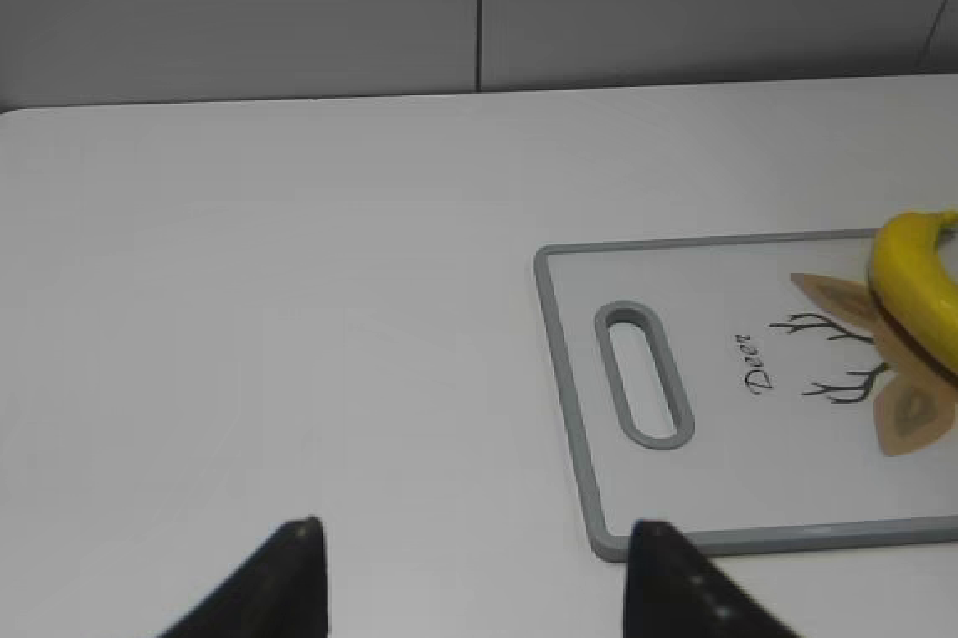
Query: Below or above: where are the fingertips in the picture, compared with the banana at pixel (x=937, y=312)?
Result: below
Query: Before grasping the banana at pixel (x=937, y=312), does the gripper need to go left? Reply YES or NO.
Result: NO
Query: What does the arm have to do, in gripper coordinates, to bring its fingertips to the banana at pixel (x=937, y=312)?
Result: 0.258 metres right; 0.062 metres down; 0.338 metres forward
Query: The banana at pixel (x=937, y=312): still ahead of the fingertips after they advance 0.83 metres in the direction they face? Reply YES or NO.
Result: NO
